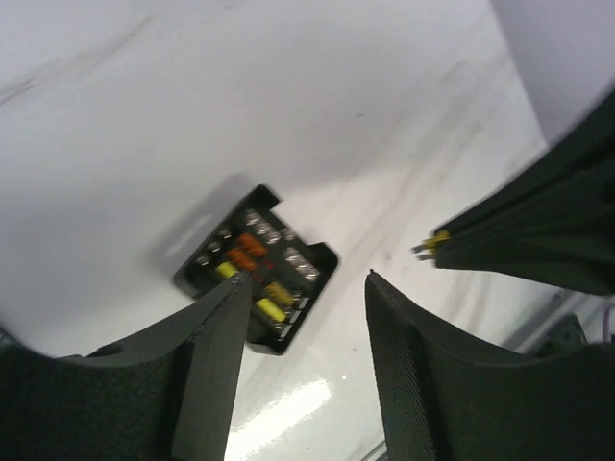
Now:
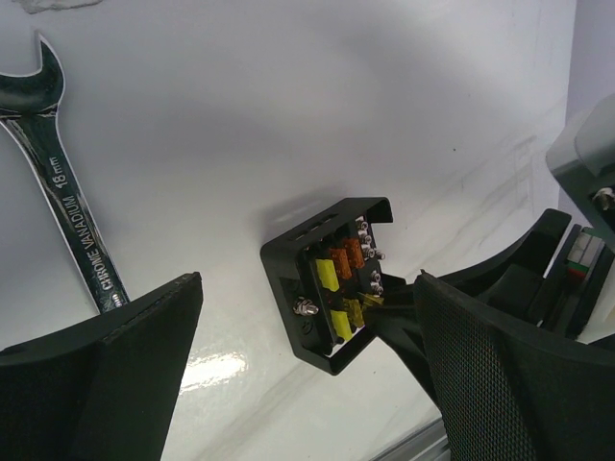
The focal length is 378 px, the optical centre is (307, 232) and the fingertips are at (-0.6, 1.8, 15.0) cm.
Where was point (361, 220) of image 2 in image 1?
[247, 213]
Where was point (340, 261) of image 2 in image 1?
[238, 258]
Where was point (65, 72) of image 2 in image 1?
out of view
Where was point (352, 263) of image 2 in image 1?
[251, 254]
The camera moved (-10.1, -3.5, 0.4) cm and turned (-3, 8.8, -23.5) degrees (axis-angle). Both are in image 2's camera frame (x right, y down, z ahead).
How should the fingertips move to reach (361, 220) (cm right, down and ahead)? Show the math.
Same point in image 1: (247, 213)
Lens distortion: small
With the camera's turn undone = (247, 213) rotated by (3, -8.8, 23.5) degrees = (204, 157)
Disparity in x = 204 - 361 = -157 px
Pixels from centre = 204 - 307 = -103 px
Depth = (focal length · move right - pixels from centre · move ahead) / disparity = (378 · (-10.1) - (-103) · 0.4) / (-157) = (-3817.8 - (-41.2)) / (-157) = -3776.6 / (-157) = 24.1 cm
Right of the camera = (x - centre x) · depth / focal length = (361 - 307) · 24.1 / 378 = 3.4 cm
Down from the camera = (y - centre y) · depth / focal length = (220 - 232) · 24.1 / 378 = -0.8 cm
From the fingertips = (right, down, depth) - fingertips = (3.4, -0.8, 24.1) - (-0.6, 1.8, 15.0) = (4.0, -2.6, 9.1) cm
Between the fingers? no
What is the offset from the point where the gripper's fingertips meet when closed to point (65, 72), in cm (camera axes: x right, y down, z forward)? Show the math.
Same point in image 1: out of view, so can't triangulate
Depth ≈ 15.3 cm
Right of the camera ≈ -10.0 cm
Down from the camera ≈ -6.6 cm
From the fingertips = (right, down, depth) - fingertips = (-10.0, -6.6, 15.3) - (-0.6, 1.8, 15.0) = (-9.4, -8.4, 0.3) cm
Between the fingers? no
